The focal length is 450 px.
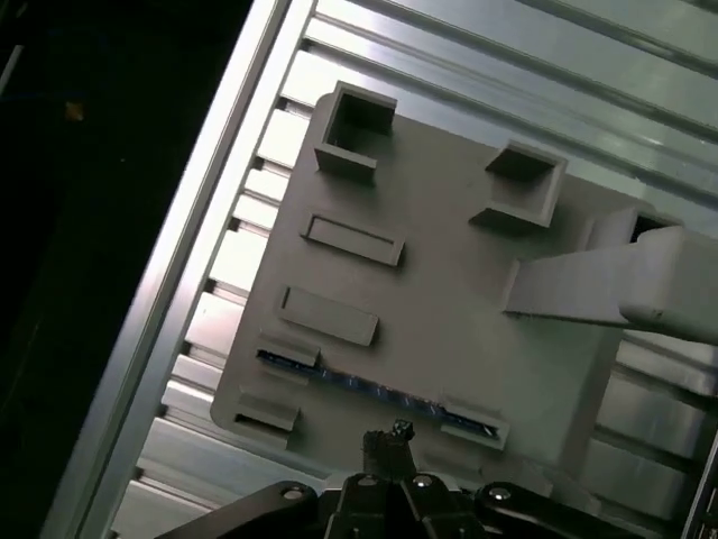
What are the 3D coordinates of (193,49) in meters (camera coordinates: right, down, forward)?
(-0.392, -0.539, 1.053)

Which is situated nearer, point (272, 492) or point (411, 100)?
point (272, 492)

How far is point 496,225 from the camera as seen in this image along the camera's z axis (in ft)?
0.830

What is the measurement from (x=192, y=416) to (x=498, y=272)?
0.201m

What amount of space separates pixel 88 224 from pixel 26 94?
1.134 ft

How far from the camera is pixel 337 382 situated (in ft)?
0.788

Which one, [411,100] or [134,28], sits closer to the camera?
[411,100]

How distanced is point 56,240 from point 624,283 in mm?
1197

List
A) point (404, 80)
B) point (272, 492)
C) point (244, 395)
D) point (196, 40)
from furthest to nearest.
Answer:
point (196, 40), point (404, 80), point (244, 395), point (272, 492)

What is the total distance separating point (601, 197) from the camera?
0.266 meters

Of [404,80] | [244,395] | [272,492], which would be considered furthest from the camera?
[404,80]

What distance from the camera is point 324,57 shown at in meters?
0.275

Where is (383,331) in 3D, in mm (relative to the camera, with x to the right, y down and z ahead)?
(15, 33, 260)

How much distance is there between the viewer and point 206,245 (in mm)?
267

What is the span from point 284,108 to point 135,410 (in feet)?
0.666

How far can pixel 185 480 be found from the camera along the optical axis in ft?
0.858

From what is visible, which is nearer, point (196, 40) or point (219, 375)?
point (219, 375)

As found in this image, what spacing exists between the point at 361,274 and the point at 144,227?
930 mm

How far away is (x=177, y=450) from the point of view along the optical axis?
0.262 meters

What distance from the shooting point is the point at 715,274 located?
4.90 inches

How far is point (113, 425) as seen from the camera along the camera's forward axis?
262 mm

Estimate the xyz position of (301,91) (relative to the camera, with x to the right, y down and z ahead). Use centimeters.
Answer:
(-3.4, -11.3, 27.1)

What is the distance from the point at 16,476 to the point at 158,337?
1.075m
